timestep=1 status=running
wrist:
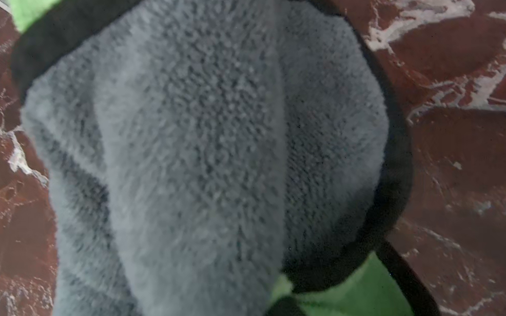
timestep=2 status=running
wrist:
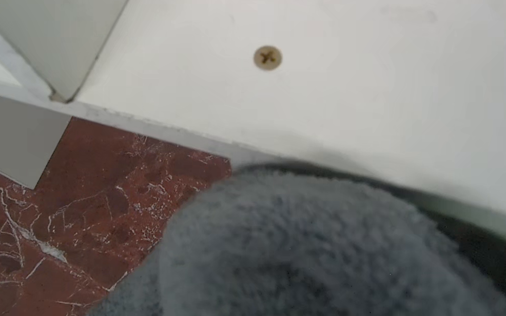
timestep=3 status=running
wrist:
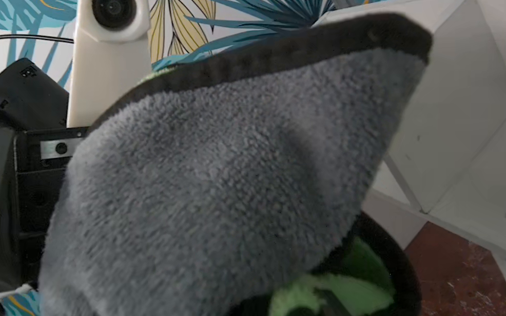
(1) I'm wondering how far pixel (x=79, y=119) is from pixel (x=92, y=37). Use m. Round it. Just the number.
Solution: 0.04
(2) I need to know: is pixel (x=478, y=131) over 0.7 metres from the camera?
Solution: No
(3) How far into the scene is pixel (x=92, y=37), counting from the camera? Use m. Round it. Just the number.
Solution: 0.16
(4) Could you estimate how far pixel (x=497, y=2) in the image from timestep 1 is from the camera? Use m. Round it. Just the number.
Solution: 0.26
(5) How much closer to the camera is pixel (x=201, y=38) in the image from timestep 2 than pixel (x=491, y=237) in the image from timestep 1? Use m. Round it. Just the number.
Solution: 0.13
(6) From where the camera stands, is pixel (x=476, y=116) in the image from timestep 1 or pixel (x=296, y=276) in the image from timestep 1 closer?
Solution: pixel (x=296, y=276) in the image from timestep 1
